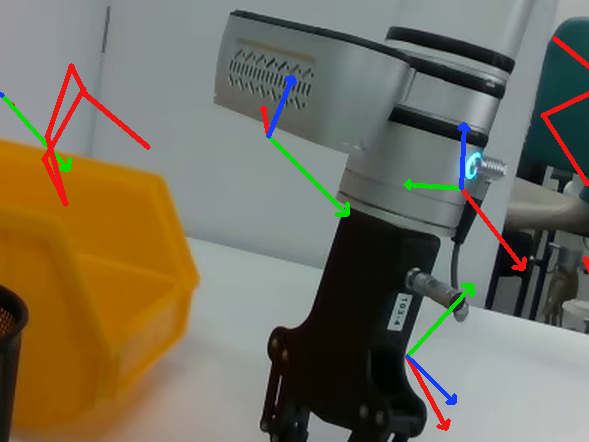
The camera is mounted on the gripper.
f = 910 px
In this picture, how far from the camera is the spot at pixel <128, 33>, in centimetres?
87
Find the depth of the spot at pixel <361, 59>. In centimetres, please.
36
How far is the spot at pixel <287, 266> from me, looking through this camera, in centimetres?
84
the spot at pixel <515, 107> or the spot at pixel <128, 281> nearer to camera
spot at pixel <128, 281>
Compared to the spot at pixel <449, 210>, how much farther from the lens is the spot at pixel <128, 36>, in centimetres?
48
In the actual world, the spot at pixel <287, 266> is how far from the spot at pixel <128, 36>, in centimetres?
27
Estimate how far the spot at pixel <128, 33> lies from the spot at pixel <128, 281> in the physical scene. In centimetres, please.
38
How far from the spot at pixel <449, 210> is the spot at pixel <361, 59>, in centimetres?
8
